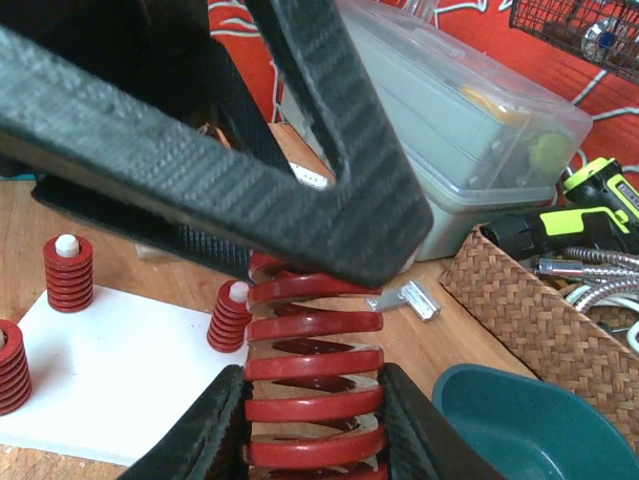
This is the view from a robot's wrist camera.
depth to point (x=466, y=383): 31.9 cm
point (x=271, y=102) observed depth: 74.2 cm
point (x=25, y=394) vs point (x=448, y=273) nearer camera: point (x=25, y=394)
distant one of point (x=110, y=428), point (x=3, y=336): point (x=110, y=428)
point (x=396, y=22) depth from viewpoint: 54.4 cm
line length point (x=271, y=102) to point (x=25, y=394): 61.6 cm
